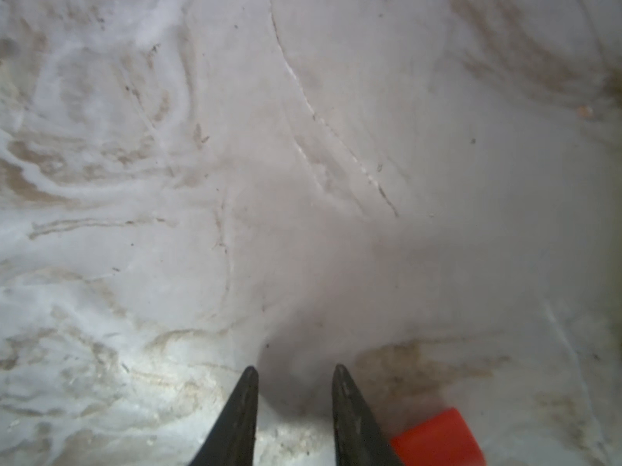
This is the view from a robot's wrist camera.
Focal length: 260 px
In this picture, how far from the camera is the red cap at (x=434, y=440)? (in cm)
about 9.6 centimeters

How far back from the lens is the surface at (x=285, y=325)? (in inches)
about 3.9 inches

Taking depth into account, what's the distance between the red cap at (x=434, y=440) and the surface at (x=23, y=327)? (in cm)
about 16.0 centimeters

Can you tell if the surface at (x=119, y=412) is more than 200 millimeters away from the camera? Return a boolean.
false

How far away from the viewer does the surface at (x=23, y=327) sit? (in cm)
about 9.6 centimeters

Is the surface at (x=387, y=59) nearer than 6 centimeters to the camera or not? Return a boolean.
false

